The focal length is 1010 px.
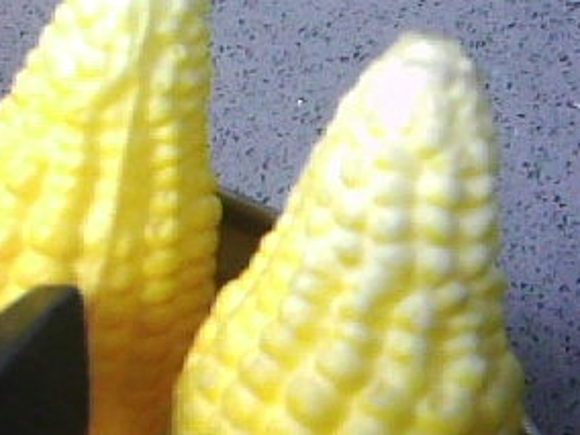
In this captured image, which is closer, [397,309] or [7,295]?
[397,309]

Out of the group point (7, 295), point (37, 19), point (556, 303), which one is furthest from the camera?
point (37, 19)

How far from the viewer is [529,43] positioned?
31.6cm

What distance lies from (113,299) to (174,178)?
0.017 metres

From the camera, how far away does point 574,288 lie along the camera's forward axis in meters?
0.280

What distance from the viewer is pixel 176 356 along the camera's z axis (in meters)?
0.143

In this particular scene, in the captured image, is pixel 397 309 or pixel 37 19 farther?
pixel 37 19

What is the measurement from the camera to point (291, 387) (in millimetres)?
107

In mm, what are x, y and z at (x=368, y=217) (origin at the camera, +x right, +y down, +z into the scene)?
(8, 0, 102)

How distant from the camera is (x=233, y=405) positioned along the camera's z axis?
0.112m

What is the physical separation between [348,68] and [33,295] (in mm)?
227

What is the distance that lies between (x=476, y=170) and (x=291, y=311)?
2.4 cm

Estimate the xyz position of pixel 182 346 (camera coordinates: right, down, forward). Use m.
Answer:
(-0.014, 0.017, 0.143)

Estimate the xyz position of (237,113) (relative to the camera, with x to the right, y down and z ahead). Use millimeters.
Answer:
(-17, -34, 336)

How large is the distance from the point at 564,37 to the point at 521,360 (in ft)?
0.348

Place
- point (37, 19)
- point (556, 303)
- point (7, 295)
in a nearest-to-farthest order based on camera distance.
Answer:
point (7, 295) < point (556, 303) < point (37, 19)

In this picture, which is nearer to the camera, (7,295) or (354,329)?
(354,329)

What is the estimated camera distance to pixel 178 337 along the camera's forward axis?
142 millimetres

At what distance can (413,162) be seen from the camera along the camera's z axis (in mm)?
100

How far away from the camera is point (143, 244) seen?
13.5 cm

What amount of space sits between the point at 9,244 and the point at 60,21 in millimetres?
29

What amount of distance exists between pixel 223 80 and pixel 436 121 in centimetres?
24.9

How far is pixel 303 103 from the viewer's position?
331mm
